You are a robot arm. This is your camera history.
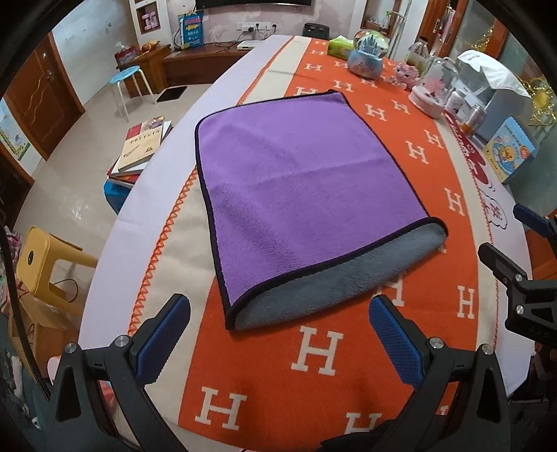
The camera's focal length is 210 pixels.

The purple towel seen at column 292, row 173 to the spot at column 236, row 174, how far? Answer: ~7.1 centimeters
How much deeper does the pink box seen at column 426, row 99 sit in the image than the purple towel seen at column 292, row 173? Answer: ~9.9 centimeters
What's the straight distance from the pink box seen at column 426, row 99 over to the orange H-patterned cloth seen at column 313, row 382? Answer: ~63.3 centimeters
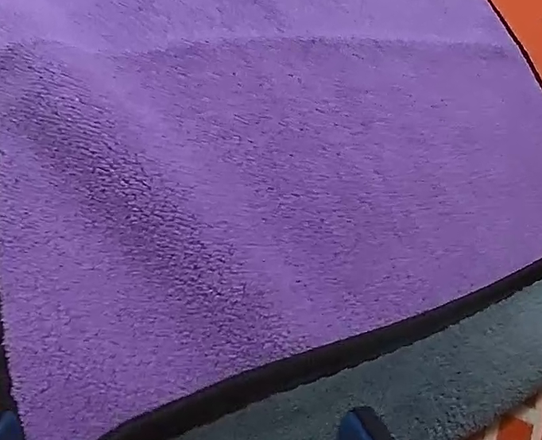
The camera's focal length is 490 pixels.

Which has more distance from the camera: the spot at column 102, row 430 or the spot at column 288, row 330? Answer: the spot at column 288, row 330
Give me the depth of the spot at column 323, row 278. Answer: ~15.4 centimeters
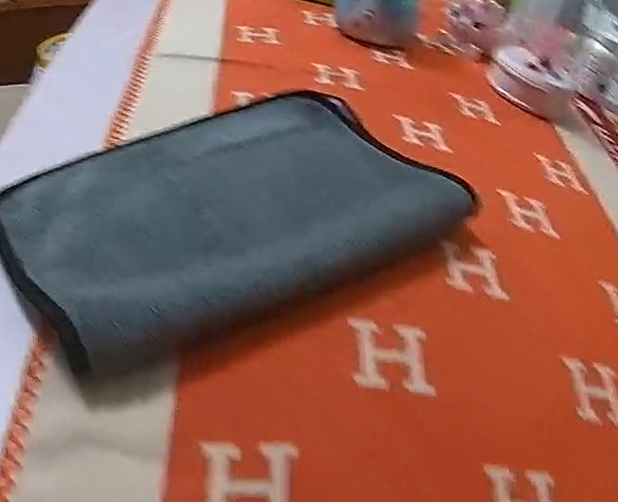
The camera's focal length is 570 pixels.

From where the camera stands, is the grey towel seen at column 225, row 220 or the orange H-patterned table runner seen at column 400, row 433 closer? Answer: the orange H-patterned table runner
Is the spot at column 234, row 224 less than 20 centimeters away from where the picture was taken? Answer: no
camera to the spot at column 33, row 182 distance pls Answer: ~36.8 centimeters
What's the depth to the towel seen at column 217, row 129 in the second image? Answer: ~16.4 centimeters
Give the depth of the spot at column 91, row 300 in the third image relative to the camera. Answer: ~27.8 centimeters
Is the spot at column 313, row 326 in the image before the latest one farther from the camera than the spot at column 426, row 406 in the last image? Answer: no
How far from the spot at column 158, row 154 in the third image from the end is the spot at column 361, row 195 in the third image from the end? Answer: ~30.5 centimeters
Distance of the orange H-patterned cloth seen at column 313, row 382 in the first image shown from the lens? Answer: ~17.3 centimeters
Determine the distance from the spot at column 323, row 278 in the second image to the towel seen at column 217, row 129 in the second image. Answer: ~6.0 centimeters
